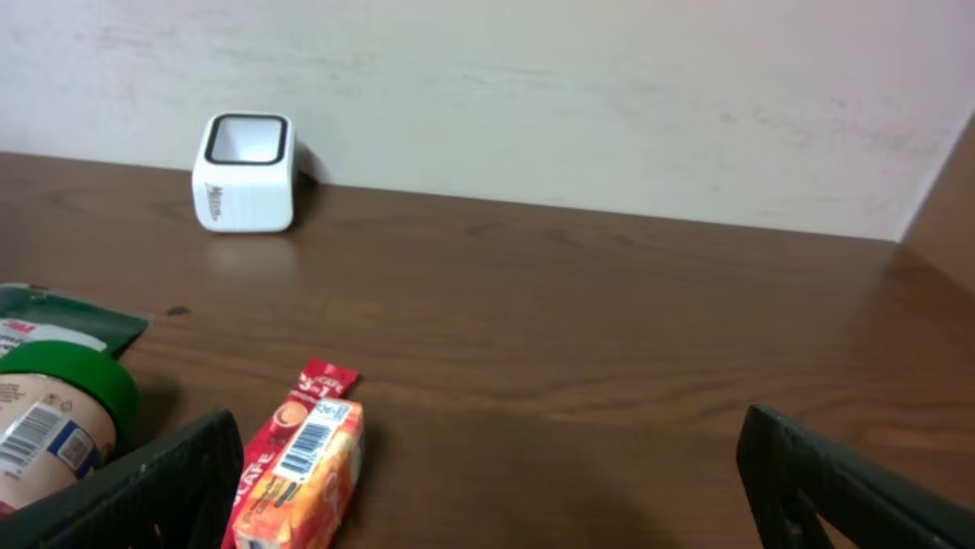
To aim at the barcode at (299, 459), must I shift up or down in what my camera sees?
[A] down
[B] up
[A]
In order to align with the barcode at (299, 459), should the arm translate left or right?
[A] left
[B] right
[A]
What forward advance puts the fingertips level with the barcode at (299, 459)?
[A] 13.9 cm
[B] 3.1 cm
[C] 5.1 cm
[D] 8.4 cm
[D]
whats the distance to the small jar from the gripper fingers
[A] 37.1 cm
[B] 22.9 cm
[B]
